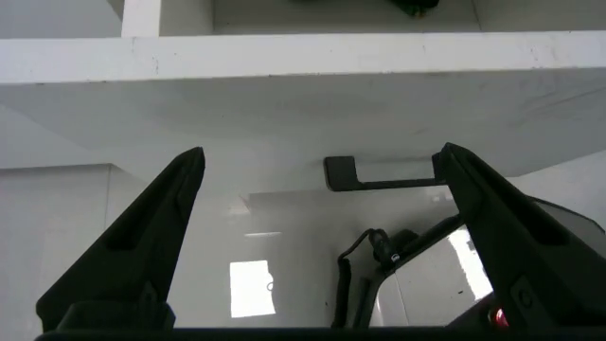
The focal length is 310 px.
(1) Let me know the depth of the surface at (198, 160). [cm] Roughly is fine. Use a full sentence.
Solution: The surface at (198, 160) appears at a camera distance of 12 centimetres.
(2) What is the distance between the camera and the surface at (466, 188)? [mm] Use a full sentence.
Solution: From where the picture was taken, the surface at (466, 188) is about 105 millimetres away.
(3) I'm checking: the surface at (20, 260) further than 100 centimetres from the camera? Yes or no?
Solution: No.
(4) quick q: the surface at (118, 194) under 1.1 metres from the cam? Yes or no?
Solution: Yes.
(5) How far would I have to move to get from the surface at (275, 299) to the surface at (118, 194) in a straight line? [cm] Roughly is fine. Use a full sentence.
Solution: The surface at (275, 299) and the surface at (118, 194) sit about 36 centimetres from each other.
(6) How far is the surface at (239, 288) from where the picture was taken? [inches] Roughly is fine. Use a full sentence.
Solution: The depth of the surface at (239, 288) is 23 inches.
